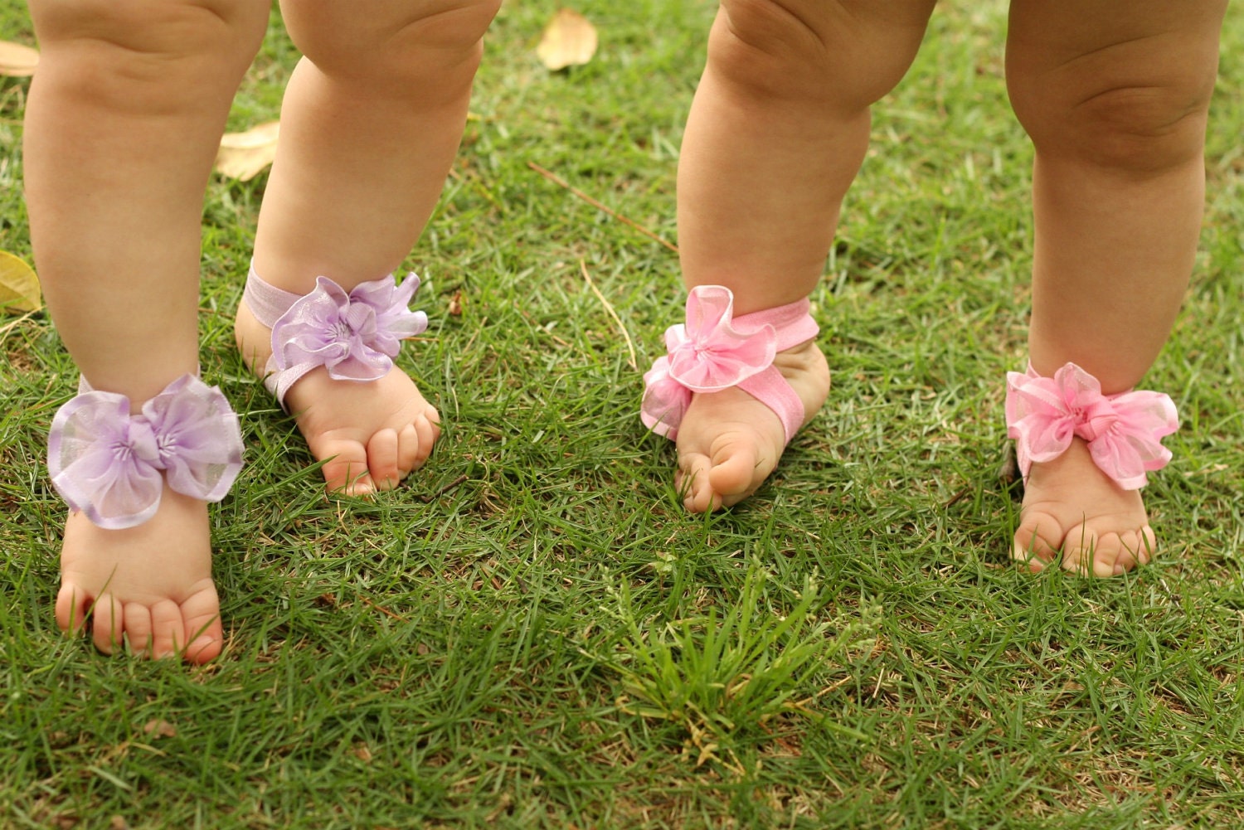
need width of the twig on grass seen at column 600, row 206
around 0.3 centimeters
Give me the range from the camera to the twig on grass seen at column 600, row 206.
around 85.1 centimeters
If you measured the pink organza flower seen at column 1090, row 422 with a tape, what would you get along its longest side?
around 6.8 centimeters
How far is the purple flower barefoot sandal seen at column 142, row 449 located from the twig on grass seen at column 600, row 206?
around 32.3 centimeters
